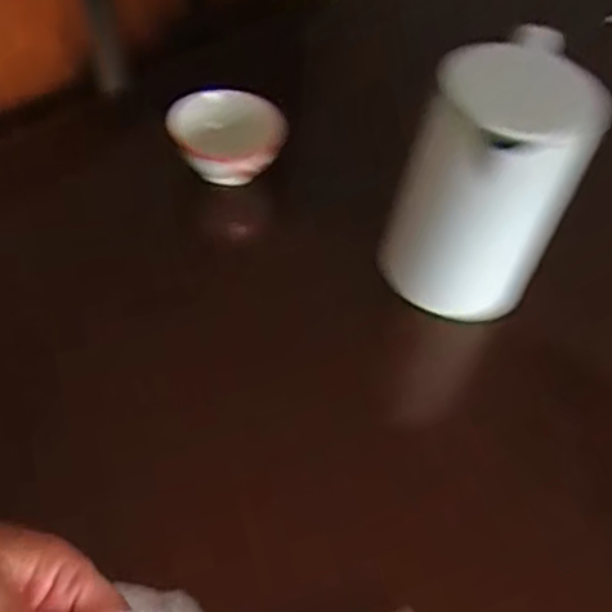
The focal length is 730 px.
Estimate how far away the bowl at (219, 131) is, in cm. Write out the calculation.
Edge pixels: (166, 129), (288, 129)
Actual size ≈ 14.4 cm
Apparent size = 288 − 166 = 122 px
Distance from the camera = focal length × actual size ÷ apparent size = 730 × 14.4 ÷ 122 = 86.2 cm
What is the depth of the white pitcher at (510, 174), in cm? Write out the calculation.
Edge pixels: (557, 30), (416, 306)
Actual size ≈ 29.6 cm
Apparent size = √((557 − 416)² + (306 − 30)²) = 310 px
Distance from the camera = focal length × actual size ÷ apparent size = 730 × 29.6 ÷ 310 = 69.7 cm
